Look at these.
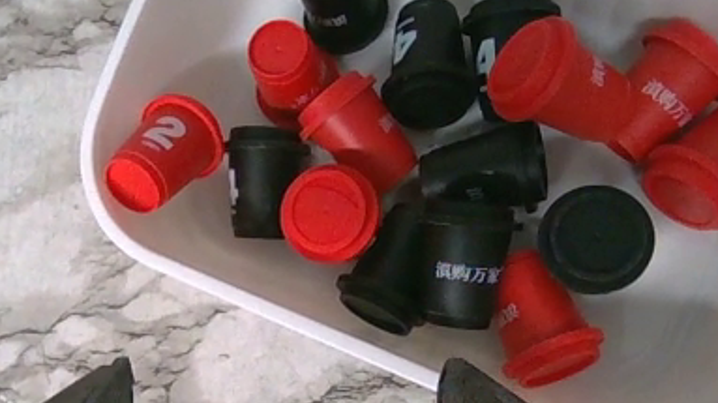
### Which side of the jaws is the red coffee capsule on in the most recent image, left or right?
right

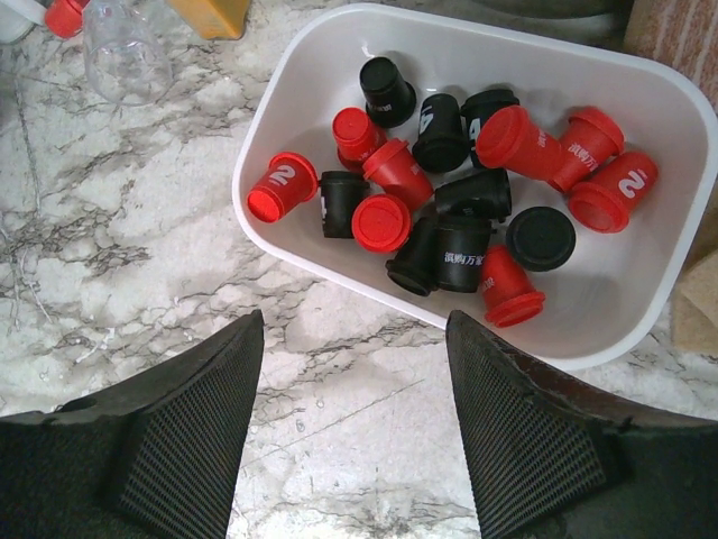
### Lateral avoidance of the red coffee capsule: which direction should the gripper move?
left

